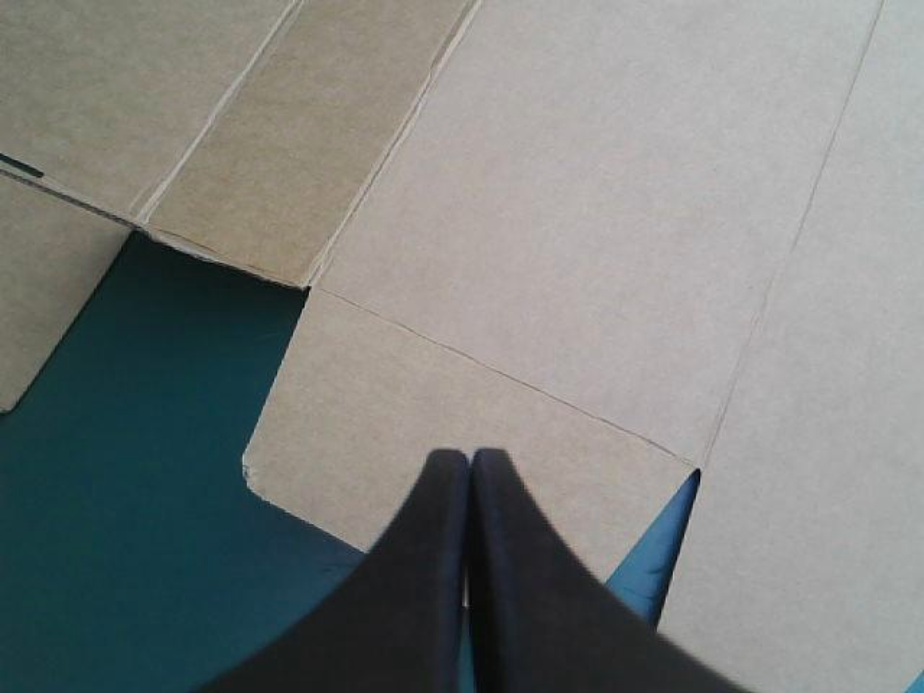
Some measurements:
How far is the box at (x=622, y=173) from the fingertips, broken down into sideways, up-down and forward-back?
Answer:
Right by 7.4cm / up by 1.6cm / forward by 23.1cm.
